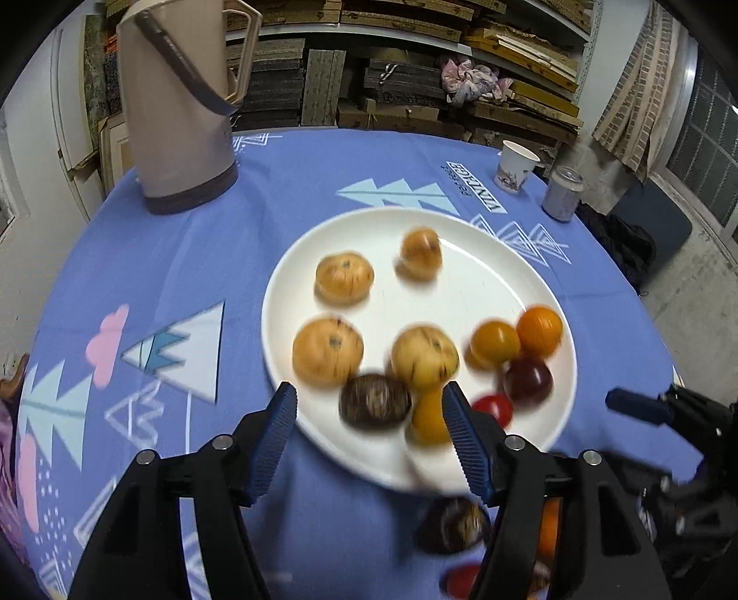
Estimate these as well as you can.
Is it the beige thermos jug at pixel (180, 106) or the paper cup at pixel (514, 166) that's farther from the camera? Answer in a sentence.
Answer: The paper cup is deeper.
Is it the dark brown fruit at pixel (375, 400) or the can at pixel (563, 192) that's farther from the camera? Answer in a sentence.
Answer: The can is deeper.
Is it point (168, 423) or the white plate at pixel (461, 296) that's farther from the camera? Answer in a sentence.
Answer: The white plate at pixel (461, 296) is deeper.
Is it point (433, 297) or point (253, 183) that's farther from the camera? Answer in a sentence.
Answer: Point (253, 183) is deeper.
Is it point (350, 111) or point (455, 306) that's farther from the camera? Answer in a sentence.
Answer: Point (350, 111) is deeper.
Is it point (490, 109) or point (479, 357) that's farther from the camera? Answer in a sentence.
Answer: Point (490, 109) is deeper.
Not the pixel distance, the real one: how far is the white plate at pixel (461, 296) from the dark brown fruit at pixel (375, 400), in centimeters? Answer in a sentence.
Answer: It's about 14.2 cm.
